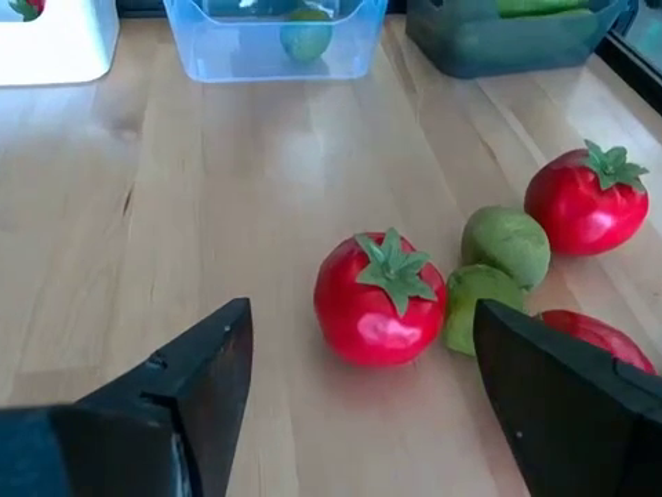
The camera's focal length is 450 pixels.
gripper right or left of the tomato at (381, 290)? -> Left
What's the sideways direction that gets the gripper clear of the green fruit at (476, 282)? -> Left
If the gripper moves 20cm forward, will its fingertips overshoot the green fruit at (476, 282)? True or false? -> True
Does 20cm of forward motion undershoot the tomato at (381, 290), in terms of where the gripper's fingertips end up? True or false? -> False
